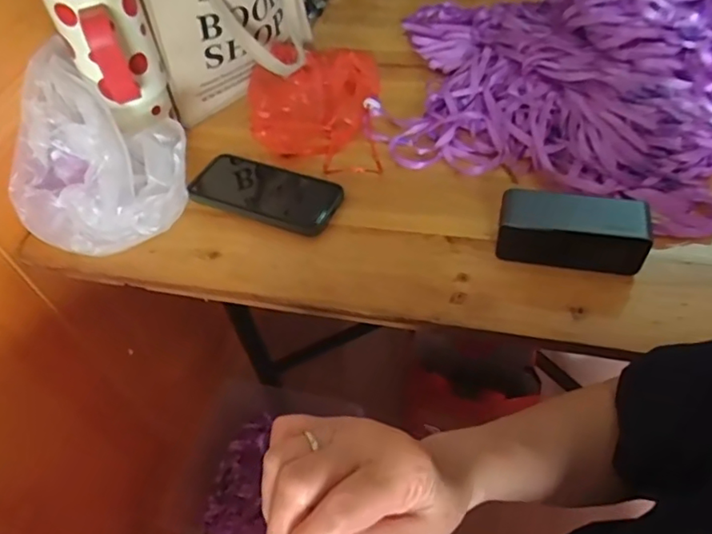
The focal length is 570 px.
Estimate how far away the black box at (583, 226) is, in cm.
52.7
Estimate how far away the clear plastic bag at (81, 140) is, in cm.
58.2
